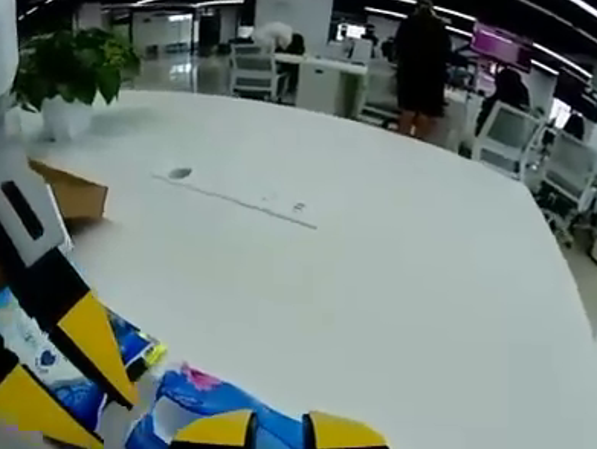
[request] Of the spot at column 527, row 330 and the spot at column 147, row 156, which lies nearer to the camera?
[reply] the spot at column 527, row 330
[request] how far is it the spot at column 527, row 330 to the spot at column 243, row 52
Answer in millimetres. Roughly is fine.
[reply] That's roughly 3385 mm.
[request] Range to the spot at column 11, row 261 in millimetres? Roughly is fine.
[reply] 81 mm.
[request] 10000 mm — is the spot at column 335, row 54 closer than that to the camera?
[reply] Yes.
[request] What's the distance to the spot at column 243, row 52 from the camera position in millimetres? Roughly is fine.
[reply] Around 2979 mm.
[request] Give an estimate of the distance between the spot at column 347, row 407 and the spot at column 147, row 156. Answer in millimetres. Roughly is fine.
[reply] Somewhere around 558 mm.
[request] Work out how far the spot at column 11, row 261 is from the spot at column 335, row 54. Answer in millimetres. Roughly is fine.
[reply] About 5567 mm.
